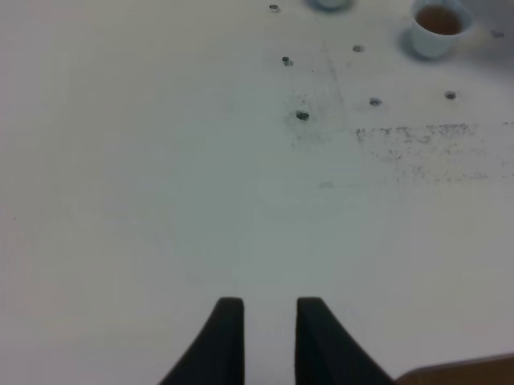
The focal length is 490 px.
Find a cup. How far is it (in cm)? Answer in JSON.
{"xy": [430, 44], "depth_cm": 45.0}
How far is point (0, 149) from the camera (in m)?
0.39
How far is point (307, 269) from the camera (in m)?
0.35
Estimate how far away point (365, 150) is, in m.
0.41
